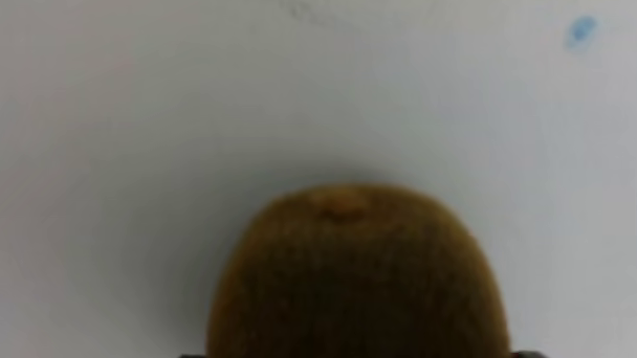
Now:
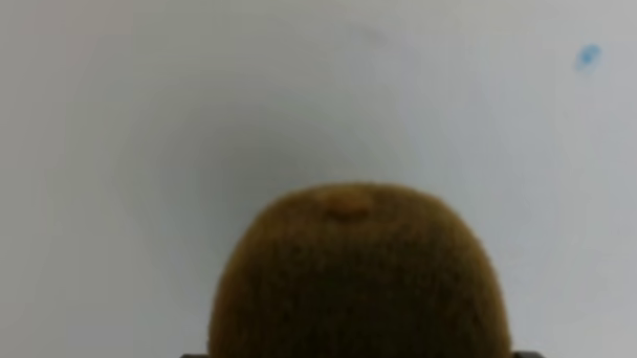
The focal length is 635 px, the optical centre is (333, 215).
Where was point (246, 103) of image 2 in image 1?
[105, 111]
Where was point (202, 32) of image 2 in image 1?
[29, 14]
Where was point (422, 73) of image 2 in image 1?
[346, 63]
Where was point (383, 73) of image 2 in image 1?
[293, 64]
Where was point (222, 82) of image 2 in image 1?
[67, 83]
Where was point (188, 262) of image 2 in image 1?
[49, 323]
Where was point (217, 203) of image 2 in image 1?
[80, 246]
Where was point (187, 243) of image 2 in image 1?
[45, 300]
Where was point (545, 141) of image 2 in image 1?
[511, 147]
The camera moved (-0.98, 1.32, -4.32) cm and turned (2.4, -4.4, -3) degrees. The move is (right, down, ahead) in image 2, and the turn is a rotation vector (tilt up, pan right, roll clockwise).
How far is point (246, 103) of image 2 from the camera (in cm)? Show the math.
In image 1: (105, 111)
Lens distortion: small
Without the rotation = (105, 111) rotated by (-2.4, 4.4, 3) degrees = (165, 130)
Disparity in x = 165 - 246 = -81 px
Pixels from centre = 165 - 333 = -168 px
Depth = (focal length * move right - pixels from centre * move ahead) / disparity = (635 * (-0.98) - (-168) * (-4.32)) / (-81) = (-622.3 - 725.76) / (-81) = -1348.06 / (-81) = 16.6 cm
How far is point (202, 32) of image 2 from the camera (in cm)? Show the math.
In image 1: (29, 14)
Lens distortion: small
Without the rotation = (29, 14) rotated by (-2.4, 4.4, 3) degrees = (100, 35)
Disparity in x = 100 - 202 = -102 px
Pixels from centre = 100 - 333 = -233 px
Depth = (focal length * move right - pixels from centre * move ahead) / disparity = (635 * (-0.98) - (-233) * (-4.32)) / (-102) = (-622.3 - 1006.56) / (-102) = -1628.86 / (-102) = 16.0 cm
